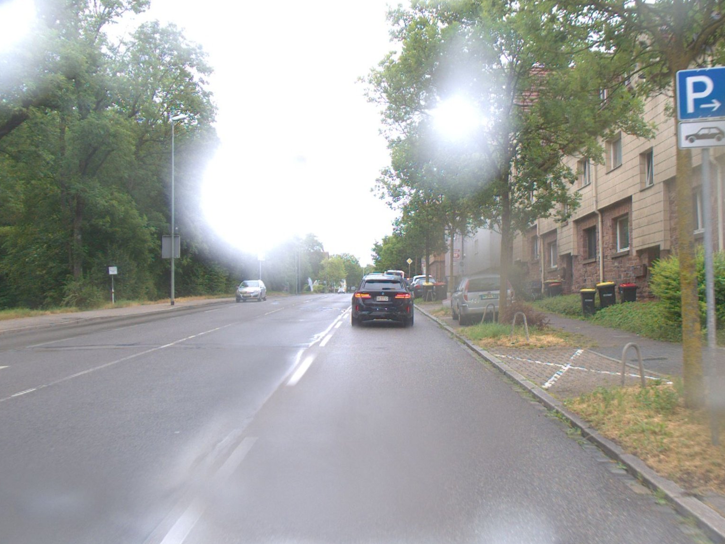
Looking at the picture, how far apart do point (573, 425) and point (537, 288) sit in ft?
95.4

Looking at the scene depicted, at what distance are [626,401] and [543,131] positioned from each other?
45.1 ft

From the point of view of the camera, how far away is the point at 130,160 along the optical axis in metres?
50.1

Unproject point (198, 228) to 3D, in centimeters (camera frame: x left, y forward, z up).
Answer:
(1151, 5407, 288)

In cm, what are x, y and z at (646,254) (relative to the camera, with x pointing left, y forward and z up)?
(-886, 2346, 51)

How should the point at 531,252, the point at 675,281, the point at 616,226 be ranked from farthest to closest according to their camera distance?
the point at 531,252, the point at 616,226, the point at 675,281

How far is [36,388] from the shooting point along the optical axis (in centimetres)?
1003

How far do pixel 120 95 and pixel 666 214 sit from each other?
34.1 m

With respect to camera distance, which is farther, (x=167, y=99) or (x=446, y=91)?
(x=167, y=99)

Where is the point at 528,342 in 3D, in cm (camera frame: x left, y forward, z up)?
(-351, 1601, -142)

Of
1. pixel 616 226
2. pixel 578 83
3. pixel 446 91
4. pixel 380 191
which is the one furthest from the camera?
pixel 380 191

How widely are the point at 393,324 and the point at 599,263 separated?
981 cm

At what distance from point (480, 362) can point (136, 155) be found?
42990 millimetres

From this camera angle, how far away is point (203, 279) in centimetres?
6494

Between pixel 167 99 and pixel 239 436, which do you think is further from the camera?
pixel 167 99

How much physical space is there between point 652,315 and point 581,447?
38.2ft

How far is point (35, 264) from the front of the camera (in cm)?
4799

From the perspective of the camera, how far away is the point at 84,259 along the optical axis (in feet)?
147

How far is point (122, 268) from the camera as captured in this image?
1777 inches

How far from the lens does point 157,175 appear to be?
52.2 meters

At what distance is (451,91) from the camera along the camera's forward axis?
16.6 m

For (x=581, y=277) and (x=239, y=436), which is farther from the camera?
(x=581, y=277)

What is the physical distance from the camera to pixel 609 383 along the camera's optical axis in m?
10.2
